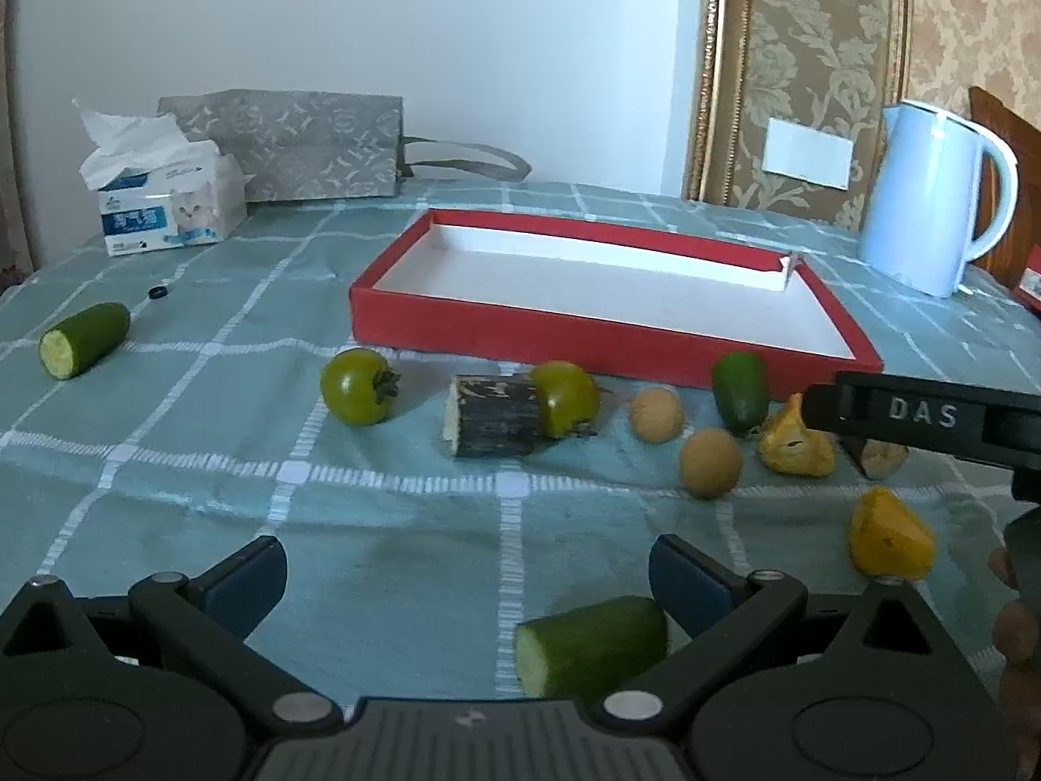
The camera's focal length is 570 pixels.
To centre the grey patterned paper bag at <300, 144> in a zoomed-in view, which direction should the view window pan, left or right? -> Left.
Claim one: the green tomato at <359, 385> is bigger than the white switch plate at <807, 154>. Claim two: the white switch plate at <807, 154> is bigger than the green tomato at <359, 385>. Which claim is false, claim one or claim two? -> Claim one.
